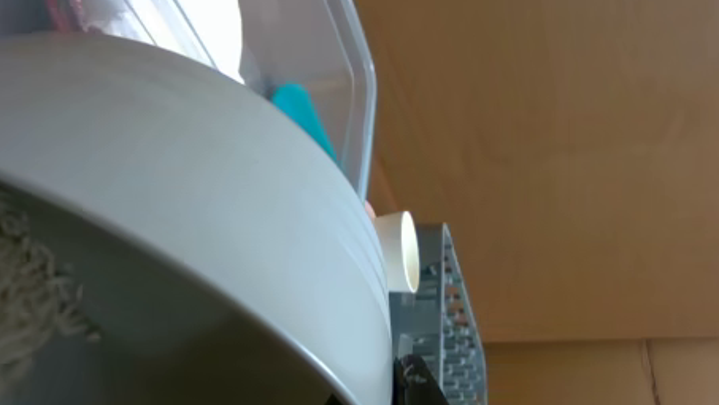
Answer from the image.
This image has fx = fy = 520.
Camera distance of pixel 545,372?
Somewhere near 1.329 metres.
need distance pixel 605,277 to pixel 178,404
1.012 metres or so.
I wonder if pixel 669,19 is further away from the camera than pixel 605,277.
No.
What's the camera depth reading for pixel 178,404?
The depth is 0.132 metres.
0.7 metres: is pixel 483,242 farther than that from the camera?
Yes.
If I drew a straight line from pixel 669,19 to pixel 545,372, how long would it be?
Approximately 1.021 metres.
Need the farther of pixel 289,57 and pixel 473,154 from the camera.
Probably pixel 473,154.
